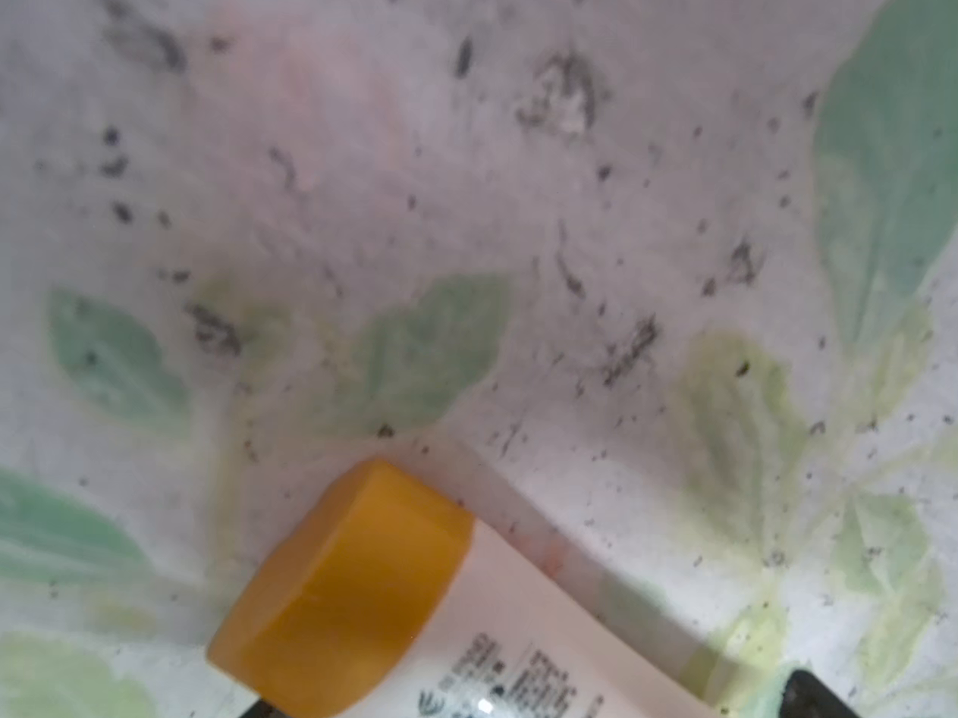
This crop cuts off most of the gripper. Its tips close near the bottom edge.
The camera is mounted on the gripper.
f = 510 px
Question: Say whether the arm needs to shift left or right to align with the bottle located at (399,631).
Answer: left

